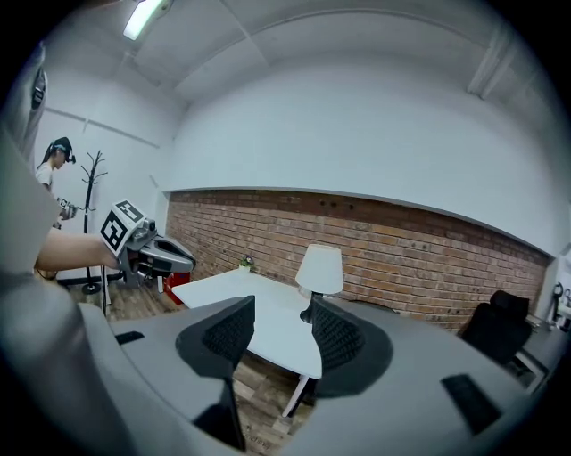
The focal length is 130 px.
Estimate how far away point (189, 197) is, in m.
1.496
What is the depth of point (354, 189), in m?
0.692
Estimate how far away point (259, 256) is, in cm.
105.8
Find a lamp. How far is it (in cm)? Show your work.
Position in the image: (319, 270)
Opposite edges: (298, 283), (342, 283)
Apparent size = 342 - 298 = 44 px
True size ≈ 18.2 cm
Depth = focal length · true size / apparent size = 130 · 18.2 / 44 = 53.8 cm
